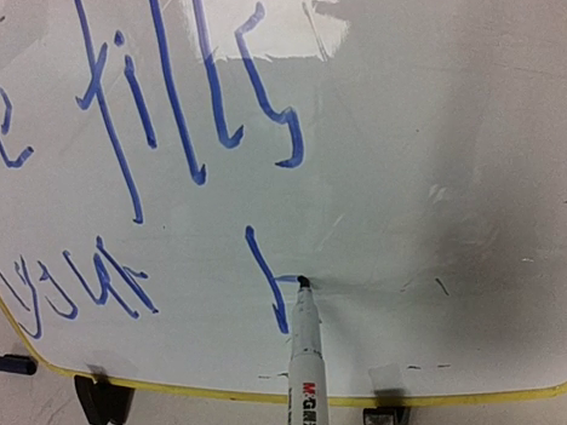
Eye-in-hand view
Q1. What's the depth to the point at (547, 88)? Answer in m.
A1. Its depth is about 0.093 m.

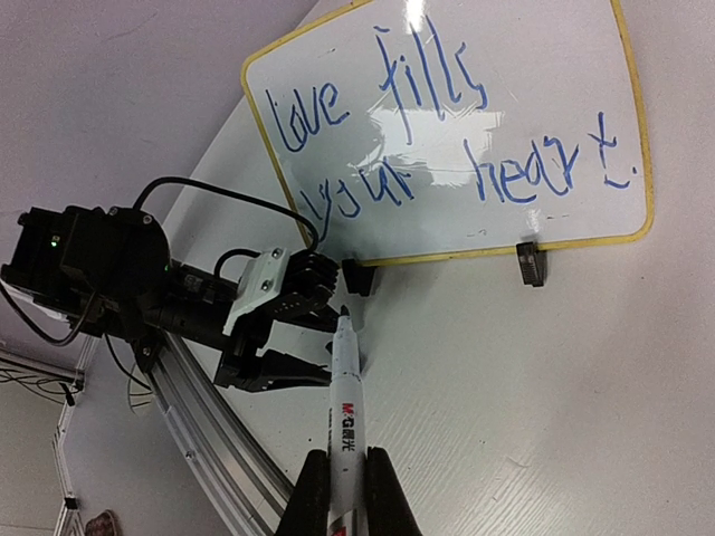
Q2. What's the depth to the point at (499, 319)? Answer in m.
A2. Its depth is about 0.283 m.

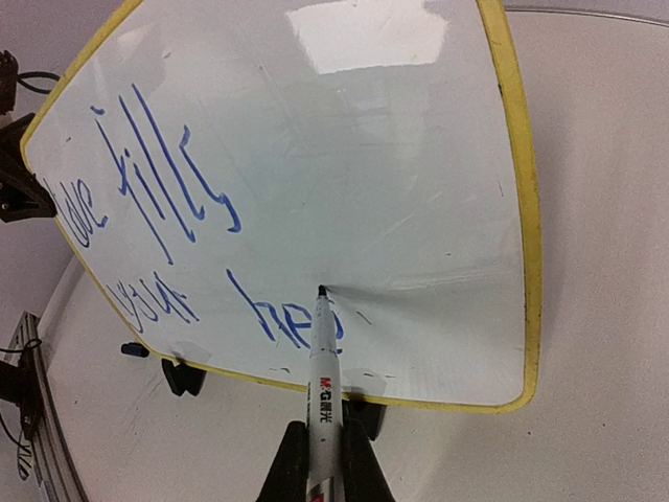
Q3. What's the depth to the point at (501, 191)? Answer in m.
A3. Its depth is about 0.092 m.

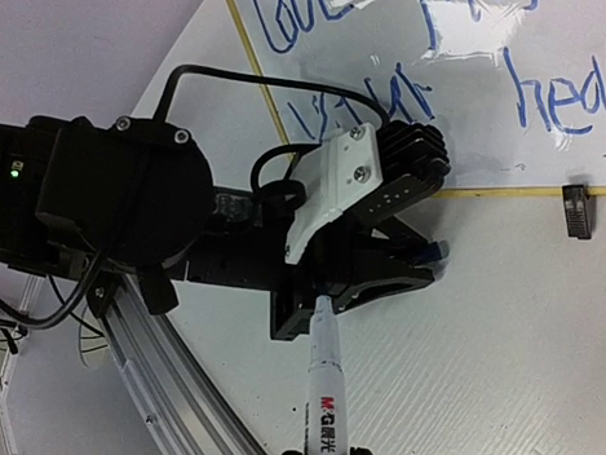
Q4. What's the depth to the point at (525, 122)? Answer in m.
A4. Its depth is about 0.221 m.

